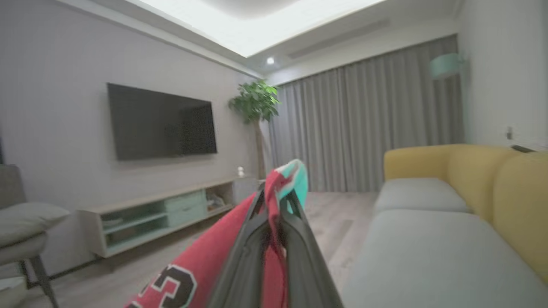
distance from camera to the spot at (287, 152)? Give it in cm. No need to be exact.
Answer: ~397 centimetres
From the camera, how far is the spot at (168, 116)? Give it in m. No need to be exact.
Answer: ~2.30 metres
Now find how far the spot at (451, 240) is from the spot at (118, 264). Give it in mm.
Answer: ~2289 millimetres
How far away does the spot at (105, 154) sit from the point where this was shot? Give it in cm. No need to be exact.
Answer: ~187 centimetres
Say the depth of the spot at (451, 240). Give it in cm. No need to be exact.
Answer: ~84 centimetres
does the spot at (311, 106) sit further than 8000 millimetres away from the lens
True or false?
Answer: False
